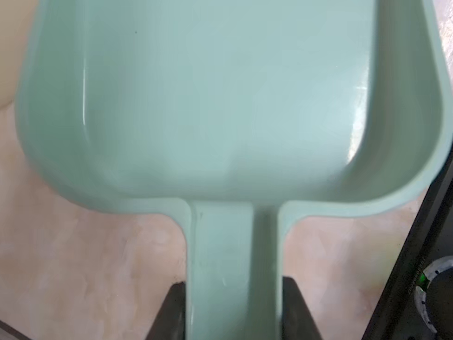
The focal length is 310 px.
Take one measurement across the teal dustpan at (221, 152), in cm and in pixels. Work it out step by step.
Real span ≈ 12.6 cm
Edges: (21, 145), (444, 160)
Apparent span = √((444 - 21)² + (160 - 145)²) = 423 px
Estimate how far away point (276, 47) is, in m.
0.13
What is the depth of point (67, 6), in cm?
12.2
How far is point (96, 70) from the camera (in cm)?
12.7
